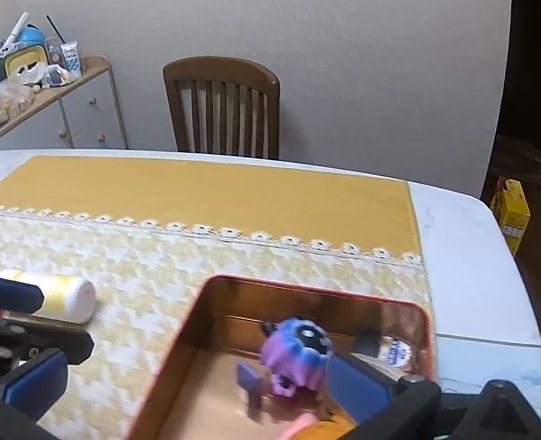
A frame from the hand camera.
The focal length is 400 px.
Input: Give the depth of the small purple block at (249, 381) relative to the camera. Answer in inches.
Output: 10.5 inches
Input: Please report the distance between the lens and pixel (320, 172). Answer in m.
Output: 0.582 meters
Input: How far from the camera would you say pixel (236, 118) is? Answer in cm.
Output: 121.2 centimeters
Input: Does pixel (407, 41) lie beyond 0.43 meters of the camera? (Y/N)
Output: Y
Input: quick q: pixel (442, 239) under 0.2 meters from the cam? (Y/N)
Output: N
